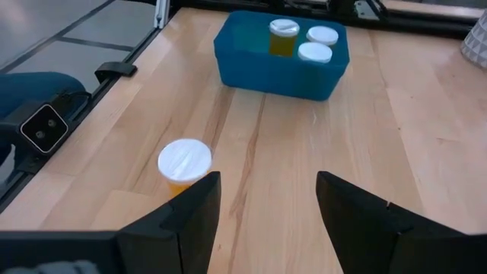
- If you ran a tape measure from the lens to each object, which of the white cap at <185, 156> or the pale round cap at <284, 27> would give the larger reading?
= the pale round cap
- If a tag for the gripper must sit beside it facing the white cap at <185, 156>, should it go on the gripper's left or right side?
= left
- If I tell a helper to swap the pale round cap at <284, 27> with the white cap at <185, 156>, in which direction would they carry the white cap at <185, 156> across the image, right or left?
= right
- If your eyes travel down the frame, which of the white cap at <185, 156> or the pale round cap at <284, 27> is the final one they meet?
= the white cap
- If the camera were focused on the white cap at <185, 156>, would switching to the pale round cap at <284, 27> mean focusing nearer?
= no
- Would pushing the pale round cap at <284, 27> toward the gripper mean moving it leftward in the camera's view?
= yes
